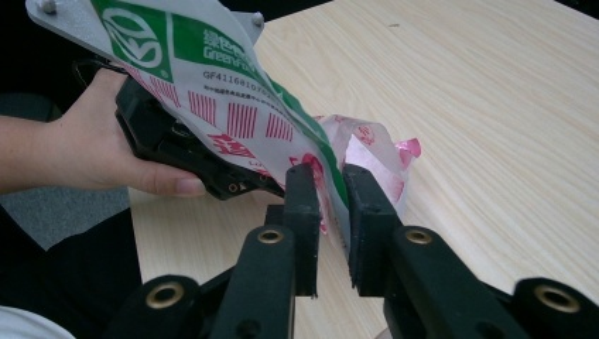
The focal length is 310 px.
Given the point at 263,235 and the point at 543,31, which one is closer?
the point at 263,235

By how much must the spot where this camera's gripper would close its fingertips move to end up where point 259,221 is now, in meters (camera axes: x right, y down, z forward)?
(-0.042, 0.037, 0.147)

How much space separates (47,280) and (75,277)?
0.090ft

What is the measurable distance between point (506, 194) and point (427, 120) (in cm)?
10.0

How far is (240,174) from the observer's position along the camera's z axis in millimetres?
190

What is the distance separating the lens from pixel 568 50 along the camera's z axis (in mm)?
360

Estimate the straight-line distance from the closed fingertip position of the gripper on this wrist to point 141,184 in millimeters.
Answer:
126

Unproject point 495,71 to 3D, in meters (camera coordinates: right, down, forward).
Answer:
(0.223, -0.112, 0.347)

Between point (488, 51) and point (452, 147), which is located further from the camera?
point (488, 51)

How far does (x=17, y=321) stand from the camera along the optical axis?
0.249 meters

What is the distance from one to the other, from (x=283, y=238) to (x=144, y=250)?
22.6cm

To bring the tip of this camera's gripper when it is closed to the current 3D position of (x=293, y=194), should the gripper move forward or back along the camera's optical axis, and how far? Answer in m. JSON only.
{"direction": "back", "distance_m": 0.027}

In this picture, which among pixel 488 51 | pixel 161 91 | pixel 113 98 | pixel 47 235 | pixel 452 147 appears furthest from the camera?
pixel 47 235

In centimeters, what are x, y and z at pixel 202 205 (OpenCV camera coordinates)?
(-8.6, 3.2, 27.4)

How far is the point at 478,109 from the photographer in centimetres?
31.4

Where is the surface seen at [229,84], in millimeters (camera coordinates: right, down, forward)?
(-21, -26, 92)

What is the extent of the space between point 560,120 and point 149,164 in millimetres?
367

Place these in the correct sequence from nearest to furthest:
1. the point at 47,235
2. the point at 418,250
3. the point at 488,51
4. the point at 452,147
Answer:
the point at 418,250
the point at 452,147
the point at 488,51
the point at 47,235

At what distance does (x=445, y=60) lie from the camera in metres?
0.366

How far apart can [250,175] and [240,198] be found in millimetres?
87

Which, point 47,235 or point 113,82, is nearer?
point 113,82

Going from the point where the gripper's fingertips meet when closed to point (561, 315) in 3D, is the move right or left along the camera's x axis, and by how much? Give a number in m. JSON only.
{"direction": "right", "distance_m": 0.035}

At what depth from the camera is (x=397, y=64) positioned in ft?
1.206

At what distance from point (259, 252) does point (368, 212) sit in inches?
1.12

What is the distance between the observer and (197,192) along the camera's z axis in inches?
7.54

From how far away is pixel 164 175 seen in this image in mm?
183

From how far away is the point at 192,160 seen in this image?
0.181m
